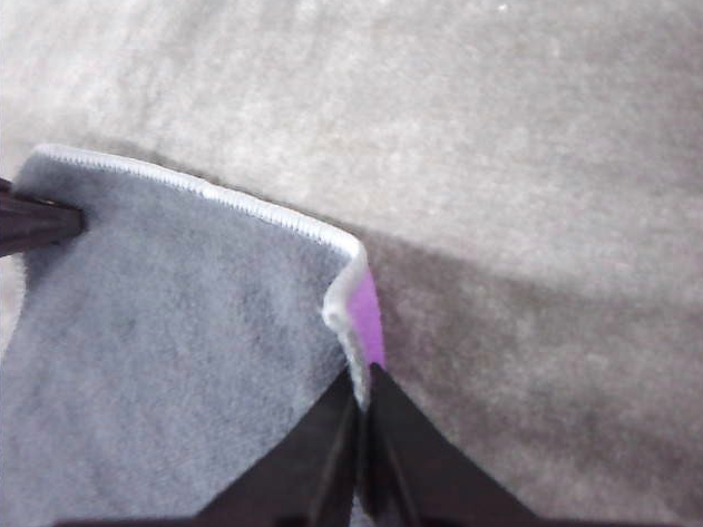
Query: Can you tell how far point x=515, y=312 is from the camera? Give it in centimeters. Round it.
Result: 12
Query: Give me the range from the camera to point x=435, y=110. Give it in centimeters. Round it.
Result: 15
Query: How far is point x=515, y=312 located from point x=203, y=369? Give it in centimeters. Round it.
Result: 10
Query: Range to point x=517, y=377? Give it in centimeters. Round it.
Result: 12
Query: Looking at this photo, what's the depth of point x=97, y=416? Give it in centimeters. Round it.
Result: 19
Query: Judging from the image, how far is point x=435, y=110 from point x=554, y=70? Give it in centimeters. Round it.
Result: 3
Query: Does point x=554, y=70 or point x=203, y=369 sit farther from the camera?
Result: point x=203, y=369
